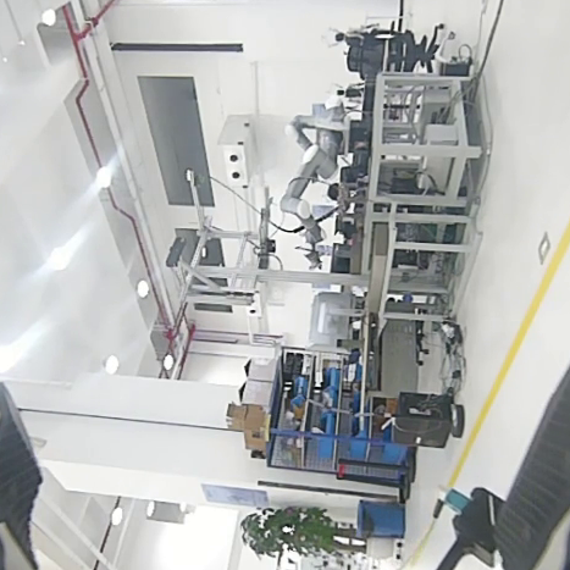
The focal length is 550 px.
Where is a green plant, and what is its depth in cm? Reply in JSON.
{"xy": [294, 525], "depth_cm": 601.4}
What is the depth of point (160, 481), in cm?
602.1
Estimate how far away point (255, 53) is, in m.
7.793
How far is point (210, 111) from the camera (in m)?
8.182
